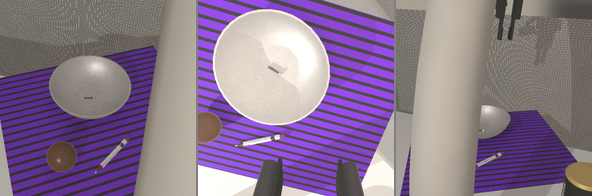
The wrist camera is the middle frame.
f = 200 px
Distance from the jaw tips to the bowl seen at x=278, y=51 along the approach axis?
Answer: Approximately 0.271 meters
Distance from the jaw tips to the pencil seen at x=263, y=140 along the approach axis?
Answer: Approximately 0.244 meters
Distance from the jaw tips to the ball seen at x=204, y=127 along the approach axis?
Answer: Approximately 0.213 meters
